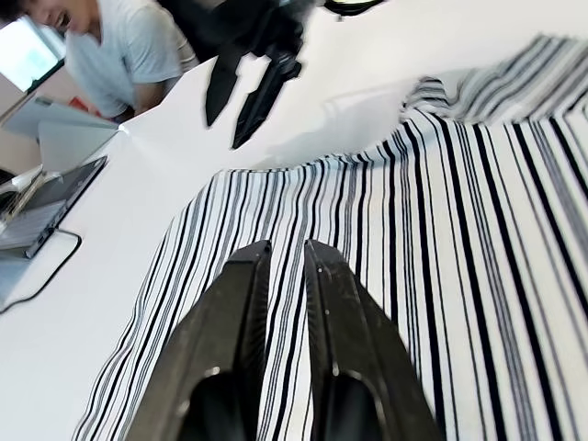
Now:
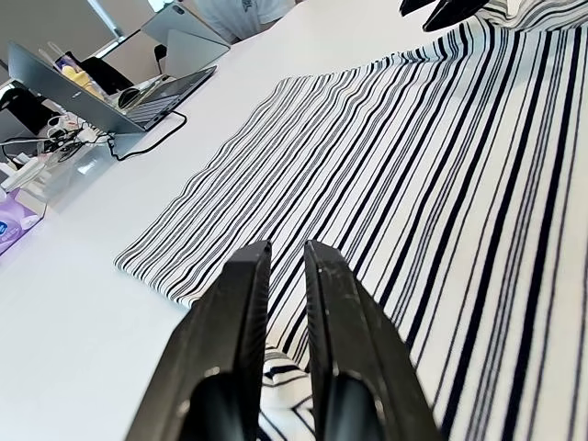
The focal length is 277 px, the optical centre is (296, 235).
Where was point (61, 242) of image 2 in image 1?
out of view
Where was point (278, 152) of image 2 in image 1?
hidden
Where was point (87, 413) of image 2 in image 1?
out of view
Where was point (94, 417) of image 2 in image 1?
out of view
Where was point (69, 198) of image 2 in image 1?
out of view
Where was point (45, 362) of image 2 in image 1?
out of view
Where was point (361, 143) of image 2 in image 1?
hidden
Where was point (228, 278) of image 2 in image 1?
on the gripper
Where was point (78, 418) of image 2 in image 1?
out of view
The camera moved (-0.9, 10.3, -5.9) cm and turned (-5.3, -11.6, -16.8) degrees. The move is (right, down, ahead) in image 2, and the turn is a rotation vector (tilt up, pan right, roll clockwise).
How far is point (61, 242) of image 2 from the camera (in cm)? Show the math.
Match in image 1: out of view, so can't triangulate
Depth by eye ≈ 42.6 cm
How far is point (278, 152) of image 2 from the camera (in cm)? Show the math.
Match in image 1: hidden, so can't triangulate
Depth by eye ≈ 30.5 cm
